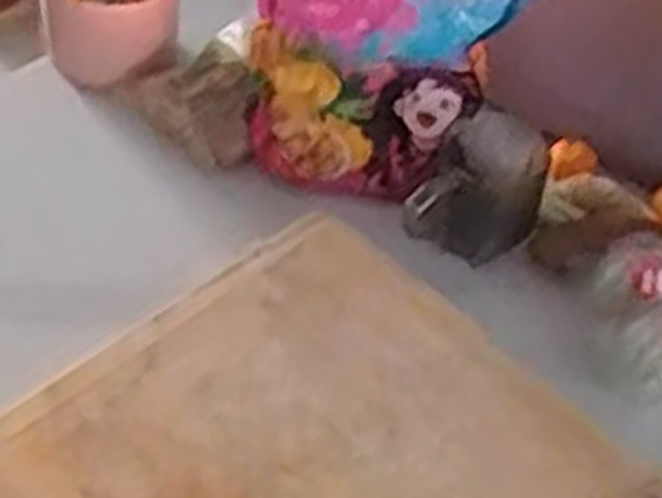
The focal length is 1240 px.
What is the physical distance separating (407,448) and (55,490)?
0.20 m

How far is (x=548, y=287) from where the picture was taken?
2.701 ft

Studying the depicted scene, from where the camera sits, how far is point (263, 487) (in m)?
0.68

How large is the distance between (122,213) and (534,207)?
0.27 m

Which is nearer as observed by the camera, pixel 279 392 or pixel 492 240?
pixel 279 392

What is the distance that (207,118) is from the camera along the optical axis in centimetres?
87.1

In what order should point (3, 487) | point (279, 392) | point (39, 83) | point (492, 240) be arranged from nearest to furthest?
point (3, 487) → point (279, 392) → point (492, 240) → point (39, 83)

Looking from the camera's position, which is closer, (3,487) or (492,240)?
(3,487)

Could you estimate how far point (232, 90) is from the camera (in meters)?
0.88

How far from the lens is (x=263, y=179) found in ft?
2.79

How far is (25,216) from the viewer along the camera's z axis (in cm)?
81.4

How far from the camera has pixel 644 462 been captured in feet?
2.34

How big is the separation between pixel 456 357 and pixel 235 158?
0.23 meters

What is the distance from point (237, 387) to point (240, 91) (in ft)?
0.80

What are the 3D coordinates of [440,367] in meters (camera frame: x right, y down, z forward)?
(0.066, 0.071, 0.747)

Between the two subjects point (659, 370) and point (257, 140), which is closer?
point (659, 370)

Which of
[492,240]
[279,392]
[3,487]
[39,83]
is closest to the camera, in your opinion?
[3,487]

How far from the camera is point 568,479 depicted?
69.8 cm

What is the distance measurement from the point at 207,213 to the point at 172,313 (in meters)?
0.09

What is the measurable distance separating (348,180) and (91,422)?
270mm

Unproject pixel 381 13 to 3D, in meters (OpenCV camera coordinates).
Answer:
(0.030, -0.142, 0.759)

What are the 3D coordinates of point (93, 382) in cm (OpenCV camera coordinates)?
(-13.9, 7.8, 71.6)

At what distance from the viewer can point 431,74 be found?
31.98 inches
